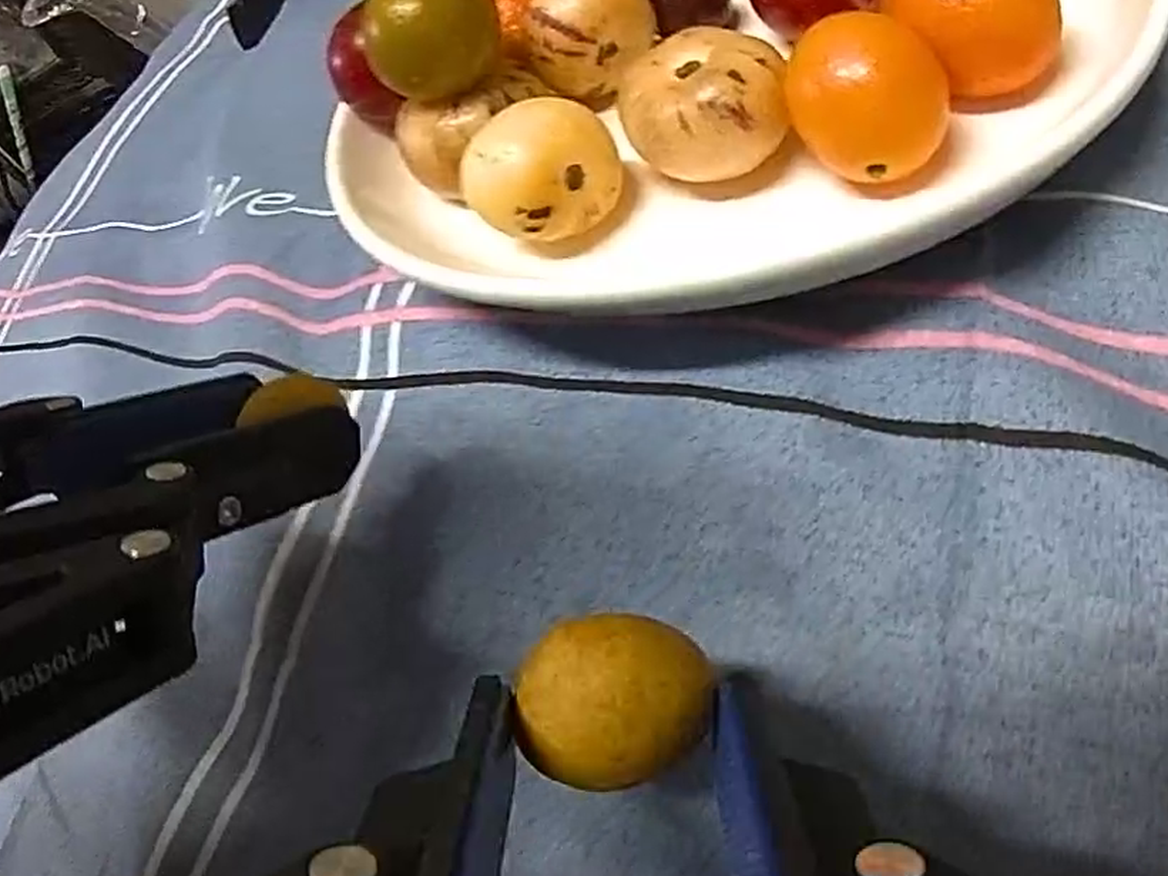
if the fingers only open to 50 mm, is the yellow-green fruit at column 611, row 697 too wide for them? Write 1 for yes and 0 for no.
0
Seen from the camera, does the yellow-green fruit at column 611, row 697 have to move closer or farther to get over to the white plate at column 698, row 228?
farther
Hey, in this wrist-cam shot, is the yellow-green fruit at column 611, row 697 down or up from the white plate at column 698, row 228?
down
